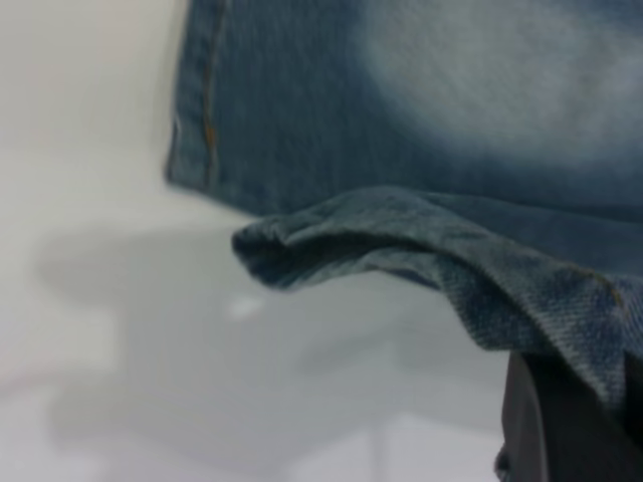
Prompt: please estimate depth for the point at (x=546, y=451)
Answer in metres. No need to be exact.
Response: 0.09 metres.

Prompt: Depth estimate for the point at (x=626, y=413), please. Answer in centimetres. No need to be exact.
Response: 10 centimetres.

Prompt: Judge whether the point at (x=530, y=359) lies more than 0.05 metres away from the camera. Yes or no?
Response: Yes.

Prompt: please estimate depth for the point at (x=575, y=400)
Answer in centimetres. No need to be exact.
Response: 10 centimetres.

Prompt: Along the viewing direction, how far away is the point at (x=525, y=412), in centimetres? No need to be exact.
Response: 11 centimetres.

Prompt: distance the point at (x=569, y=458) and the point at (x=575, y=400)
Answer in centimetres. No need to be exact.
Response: 2 centimetres.

